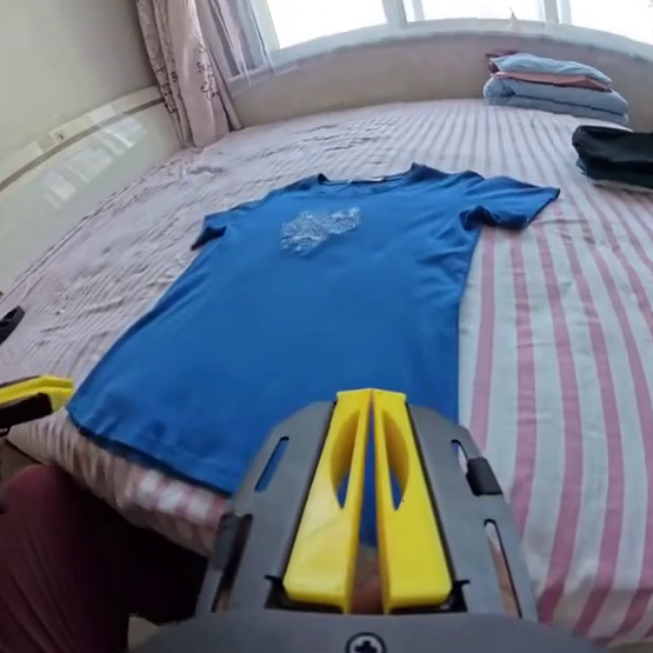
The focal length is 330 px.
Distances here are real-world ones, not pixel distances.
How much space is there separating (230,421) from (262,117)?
301.8 centimetres

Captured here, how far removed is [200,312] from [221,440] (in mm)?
294

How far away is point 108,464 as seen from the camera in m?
0.412

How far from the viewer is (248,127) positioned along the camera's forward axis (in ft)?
8.797

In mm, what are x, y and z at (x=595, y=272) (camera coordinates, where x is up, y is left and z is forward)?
(104, -403, 399)

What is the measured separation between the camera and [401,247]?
555 mm

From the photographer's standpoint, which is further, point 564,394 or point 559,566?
point 564,394

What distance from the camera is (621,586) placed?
0.459ft

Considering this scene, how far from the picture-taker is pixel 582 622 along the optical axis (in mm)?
145

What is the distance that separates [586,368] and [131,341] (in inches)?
28.92

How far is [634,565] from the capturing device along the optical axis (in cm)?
14.4

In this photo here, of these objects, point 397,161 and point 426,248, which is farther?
point 397,161

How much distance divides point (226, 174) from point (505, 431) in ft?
5.262

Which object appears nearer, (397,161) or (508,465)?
(508,465)

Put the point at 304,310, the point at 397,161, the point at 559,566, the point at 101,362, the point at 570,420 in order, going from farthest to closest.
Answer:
1. the point at 397,161
2. the point at 101,362
3. the point at 304,310
4. the point at 570,420
5. the point at 559,566

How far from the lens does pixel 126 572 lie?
46.7 cm

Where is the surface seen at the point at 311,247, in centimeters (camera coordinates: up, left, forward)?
(15.2, 3.1, 63.5)

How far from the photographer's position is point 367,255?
1.843 ft

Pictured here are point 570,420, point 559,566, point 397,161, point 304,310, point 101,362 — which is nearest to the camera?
point 559,566

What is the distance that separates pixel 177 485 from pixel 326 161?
1.137 meters

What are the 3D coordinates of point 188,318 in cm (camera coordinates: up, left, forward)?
(2.2, 24.9, 57.8)

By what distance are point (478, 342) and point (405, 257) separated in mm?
219

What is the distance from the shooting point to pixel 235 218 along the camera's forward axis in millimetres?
918
